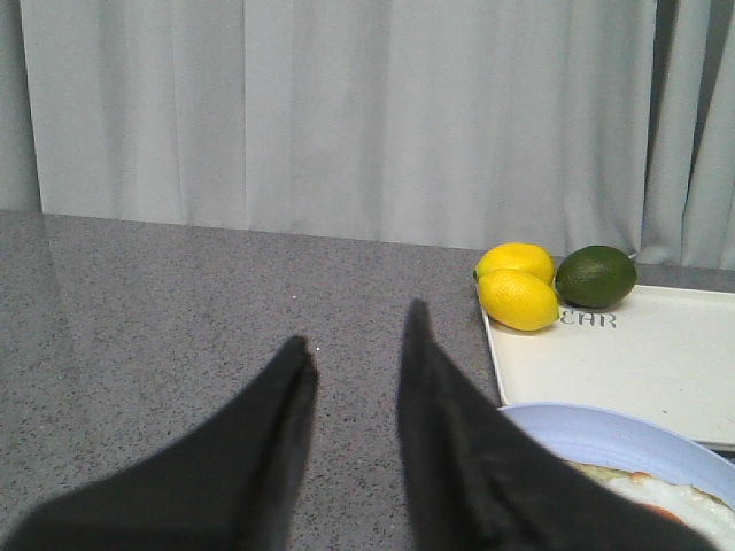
In this image, the depth of point [689, 77] is roughly 647 mm.
The camera is separated from point [30, 465] by 369 mm.
The distance from the camera to point [654, 180] is 704 mm.
Point [130, 131] lies at a distance from point [378, 363] of about 461 mm.
Point [540, 39] sits deeper in the scene than point [378, 363], by 156 mm.
In the real scene, point [540, 39] and point [654, 180] are separated by 227 mm, point to point.
